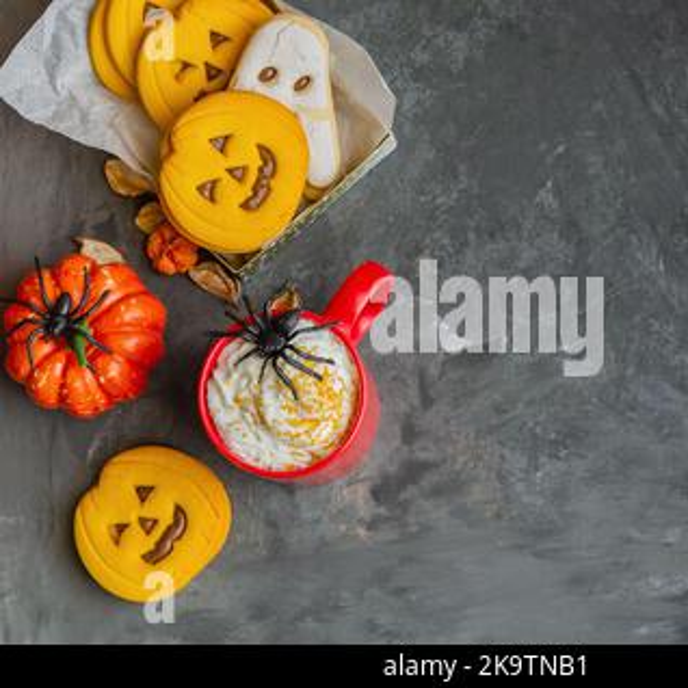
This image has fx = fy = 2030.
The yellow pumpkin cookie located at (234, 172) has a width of 3.2 inches.
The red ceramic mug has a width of 3.5 inches.
